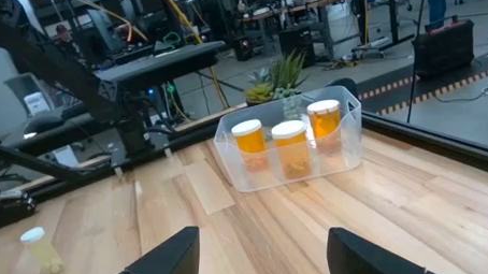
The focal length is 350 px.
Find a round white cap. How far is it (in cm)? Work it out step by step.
Location: (288, 129)
Opposite edges: (272, 129), (305, 129)
Apparent size = 305 - 272 = 33 px
Real size ≈ 4.6 cm
Distance from the camera = focal length × real size / apparent size = 350 × 4.6 / 33 = 48.8 cm
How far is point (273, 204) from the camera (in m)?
0.45
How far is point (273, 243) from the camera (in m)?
0.38
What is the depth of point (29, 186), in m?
0.75
